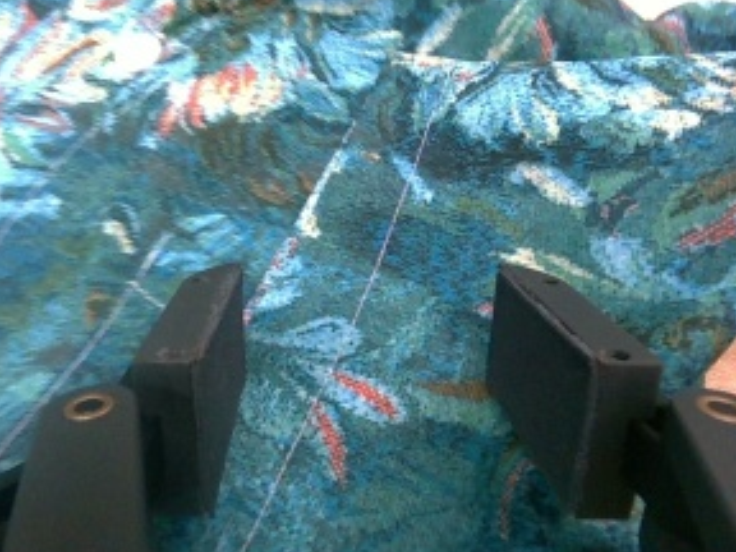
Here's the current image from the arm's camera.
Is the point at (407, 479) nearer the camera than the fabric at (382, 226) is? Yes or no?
Yes.
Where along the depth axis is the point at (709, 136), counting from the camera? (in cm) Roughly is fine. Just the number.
13
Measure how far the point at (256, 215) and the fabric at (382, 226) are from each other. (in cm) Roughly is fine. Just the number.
3
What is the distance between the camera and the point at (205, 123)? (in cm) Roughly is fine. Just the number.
14
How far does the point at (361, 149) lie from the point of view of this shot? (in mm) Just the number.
138
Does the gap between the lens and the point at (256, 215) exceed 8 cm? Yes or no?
Yes.
